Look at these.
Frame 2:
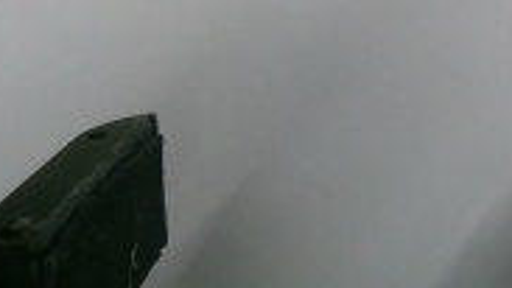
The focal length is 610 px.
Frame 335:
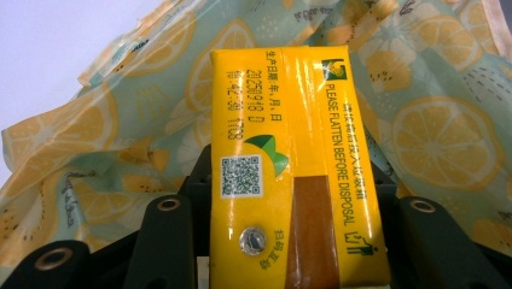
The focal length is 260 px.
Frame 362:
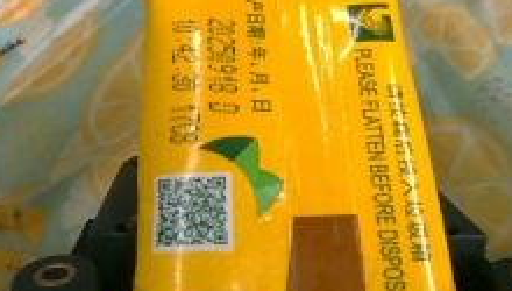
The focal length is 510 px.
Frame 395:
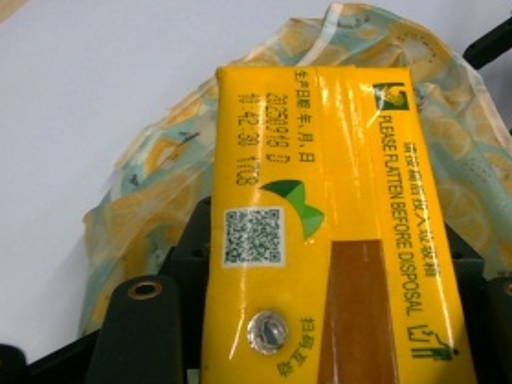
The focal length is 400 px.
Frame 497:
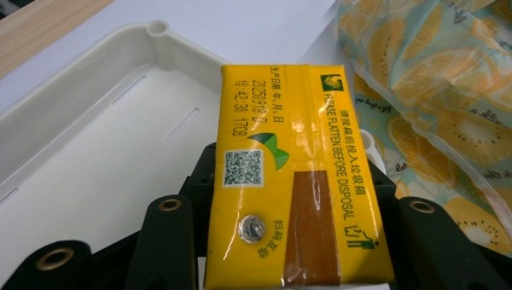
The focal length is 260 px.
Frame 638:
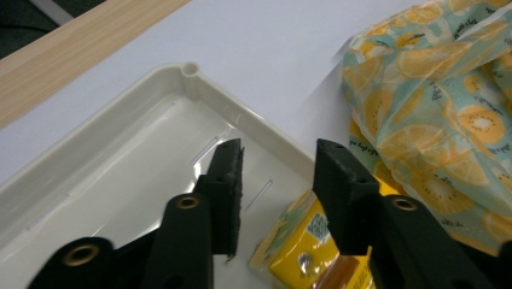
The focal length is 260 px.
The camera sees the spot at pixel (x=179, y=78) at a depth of 23.9 centimetres.
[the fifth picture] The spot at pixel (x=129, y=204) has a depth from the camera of 17.1 centimetres.
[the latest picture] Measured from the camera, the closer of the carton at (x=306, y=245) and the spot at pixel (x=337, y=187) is the spot at pixel (x=337, y=187).
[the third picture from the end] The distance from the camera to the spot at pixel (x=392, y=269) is 7.1 centimetres.
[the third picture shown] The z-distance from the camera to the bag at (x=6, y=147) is 12.5 centimetres.
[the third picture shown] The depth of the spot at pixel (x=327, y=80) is 8.2 centimetres.
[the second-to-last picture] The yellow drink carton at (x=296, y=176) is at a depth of 7.4 centimetres.
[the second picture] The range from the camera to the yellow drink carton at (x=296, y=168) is 6.9 centimetres.
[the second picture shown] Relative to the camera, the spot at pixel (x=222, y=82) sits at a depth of 7.6 centimetres.
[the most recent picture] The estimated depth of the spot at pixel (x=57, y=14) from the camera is 115.9 centimetres.
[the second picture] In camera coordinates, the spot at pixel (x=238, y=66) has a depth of 7.7 centimetres.
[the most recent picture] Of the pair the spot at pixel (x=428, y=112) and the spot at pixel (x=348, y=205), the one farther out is the spot at pixel (x=428, y=112).
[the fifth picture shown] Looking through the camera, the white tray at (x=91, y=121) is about 19.7 centimetres away.
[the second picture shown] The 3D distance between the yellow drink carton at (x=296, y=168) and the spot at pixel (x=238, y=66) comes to 3.4 centimetres.
